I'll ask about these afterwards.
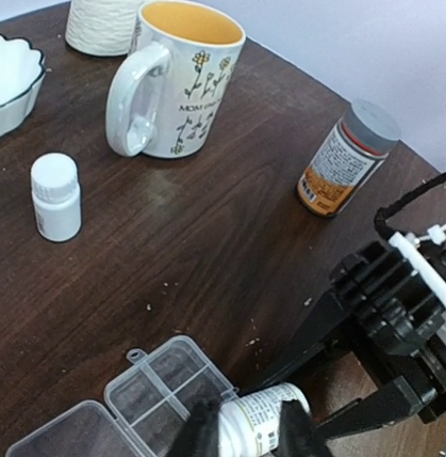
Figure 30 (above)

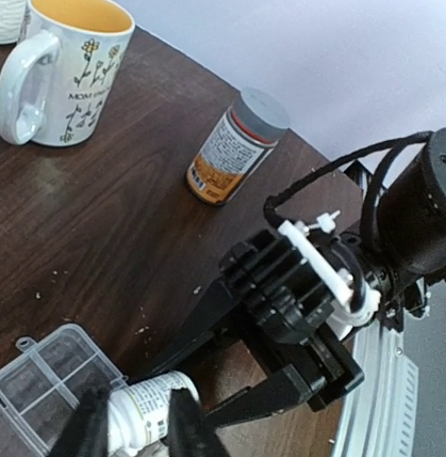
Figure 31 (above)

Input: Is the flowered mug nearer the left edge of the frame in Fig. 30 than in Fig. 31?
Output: no
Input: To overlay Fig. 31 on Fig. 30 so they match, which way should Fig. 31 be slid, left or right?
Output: right
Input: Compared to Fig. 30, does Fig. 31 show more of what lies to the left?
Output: no
